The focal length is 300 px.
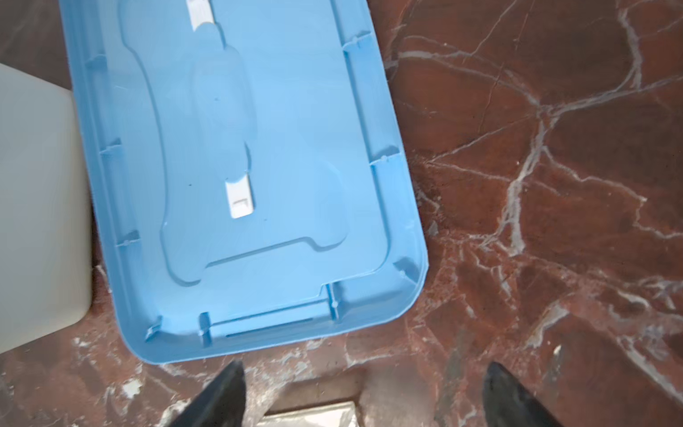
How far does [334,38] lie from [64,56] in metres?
0.270

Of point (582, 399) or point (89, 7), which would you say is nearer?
point (582, 399)

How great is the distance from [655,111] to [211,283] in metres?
0.300

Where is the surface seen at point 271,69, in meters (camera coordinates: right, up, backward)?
(-0.049, 0.097, -0.216)

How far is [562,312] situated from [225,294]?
22.4 centimetres

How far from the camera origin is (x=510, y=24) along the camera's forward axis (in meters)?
0.173

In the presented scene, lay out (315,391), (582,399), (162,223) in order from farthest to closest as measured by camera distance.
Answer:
(162,223)
(315,391)
(582,399)

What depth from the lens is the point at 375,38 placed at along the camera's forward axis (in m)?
0.182

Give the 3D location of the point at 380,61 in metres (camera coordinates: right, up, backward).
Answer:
(0.024, 0.087, -0.180)

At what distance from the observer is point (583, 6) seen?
0.161m

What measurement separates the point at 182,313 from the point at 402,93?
0.227 m

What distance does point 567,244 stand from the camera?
167 mm

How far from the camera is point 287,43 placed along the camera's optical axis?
211 millimetres

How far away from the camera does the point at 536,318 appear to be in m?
0.174

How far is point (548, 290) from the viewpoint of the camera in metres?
0.171

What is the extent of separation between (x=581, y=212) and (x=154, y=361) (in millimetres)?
307

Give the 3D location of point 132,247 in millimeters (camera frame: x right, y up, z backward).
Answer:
(-171, -26, -262)

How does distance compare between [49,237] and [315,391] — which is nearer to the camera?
[315,391]

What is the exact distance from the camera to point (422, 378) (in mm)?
196

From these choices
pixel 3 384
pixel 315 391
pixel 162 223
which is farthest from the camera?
pixel 3 384

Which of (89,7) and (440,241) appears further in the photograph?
(89,7)

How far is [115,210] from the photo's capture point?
0.863 feet

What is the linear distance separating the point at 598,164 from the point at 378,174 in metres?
0.126
